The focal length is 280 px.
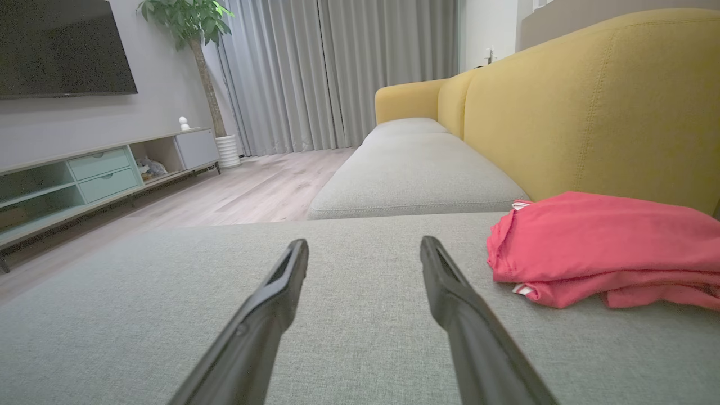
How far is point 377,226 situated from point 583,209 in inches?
10.28

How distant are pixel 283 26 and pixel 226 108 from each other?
4.117ft

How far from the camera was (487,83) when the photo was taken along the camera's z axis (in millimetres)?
1081

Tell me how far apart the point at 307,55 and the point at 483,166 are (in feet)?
11.045

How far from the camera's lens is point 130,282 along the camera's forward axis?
1.209 ft

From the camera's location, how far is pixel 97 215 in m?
2.096

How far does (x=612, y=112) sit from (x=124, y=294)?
79.9 centimetres

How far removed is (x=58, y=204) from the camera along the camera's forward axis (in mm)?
1699

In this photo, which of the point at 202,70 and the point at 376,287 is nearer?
the point at 376,287

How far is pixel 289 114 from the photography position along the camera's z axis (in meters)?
3.693

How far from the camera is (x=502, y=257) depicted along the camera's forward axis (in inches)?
10.99

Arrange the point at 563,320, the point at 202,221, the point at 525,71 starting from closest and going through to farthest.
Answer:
1. the point at 563,320
2. the point at 525,71
3. the point at 202,221

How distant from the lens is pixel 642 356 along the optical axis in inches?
7.55

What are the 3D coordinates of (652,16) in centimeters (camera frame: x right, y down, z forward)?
(49.5, -35.5, 43.1)

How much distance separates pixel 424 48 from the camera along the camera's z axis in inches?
125.60

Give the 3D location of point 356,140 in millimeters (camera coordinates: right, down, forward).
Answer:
(-60, -1128, 3716)

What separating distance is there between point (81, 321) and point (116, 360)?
109 millimetres

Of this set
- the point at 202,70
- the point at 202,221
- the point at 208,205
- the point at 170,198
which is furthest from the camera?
the point at 202,70

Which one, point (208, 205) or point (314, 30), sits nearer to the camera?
point (208, 205)

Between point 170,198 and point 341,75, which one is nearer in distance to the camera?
point 170,198

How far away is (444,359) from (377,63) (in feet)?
12.220

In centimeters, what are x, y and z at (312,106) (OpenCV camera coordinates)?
(-63.2, -155.1, 362.1)

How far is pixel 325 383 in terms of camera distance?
206 millimetres
